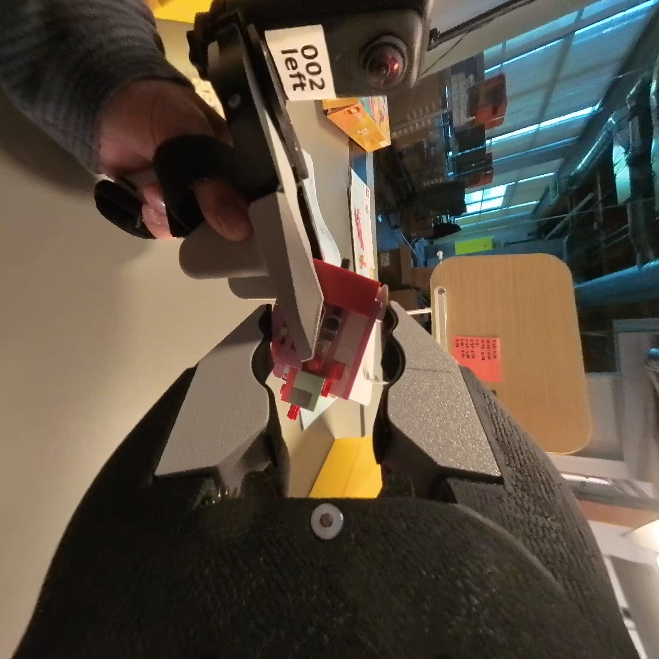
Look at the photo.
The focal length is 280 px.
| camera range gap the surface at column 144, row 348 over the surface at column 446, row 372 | 10 cm |
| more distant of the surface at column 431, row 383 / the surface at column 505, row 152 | The surface at column 505, row 152 |
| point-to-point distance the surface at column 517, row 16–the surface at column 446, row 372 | 407 cm |
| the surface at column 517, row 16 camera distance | 250 cm |
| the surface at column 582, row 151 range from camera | 433 cm |
